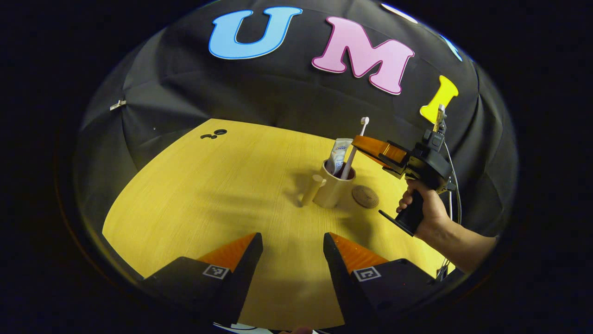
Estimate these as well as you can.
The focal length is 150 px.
[request] Determine whether the point at x=387, y=187 is positioned farther from the camera than the yellow wooden desk located at x=222, y=195. (yes/no)
[reply] yes
[request] I need to know: is the round brown coaster located at x=365, y=196 over 50 cm from the camera? (yes/no)
[reply] no
[request] Say which is nearer to the lens: the beige cup located at x=333, y=188 or the point at x=263, y=146.
[reply] the beige cup located at x=333, y=188
[request] distance from the yellow wooden desk located at x=222, y=195 to the white toothbrush located at x=348, y=166? (in centimeters)
[reply] about 27.7 cm
[request] Of the point at x=248, y=249 and the white toothbrush located at x=348, y=166, which has the smaller depth?
[reply] the point at x=248, y=249
[request] is the point at x=296, y=146 closer than 40 cm to the camera
(yes/no)
[reply] no
[request] how far between the point at x=248, y=249 and the beige cup located at x=333, y=188
(in centimeters)
[reply] about 21.9 cm
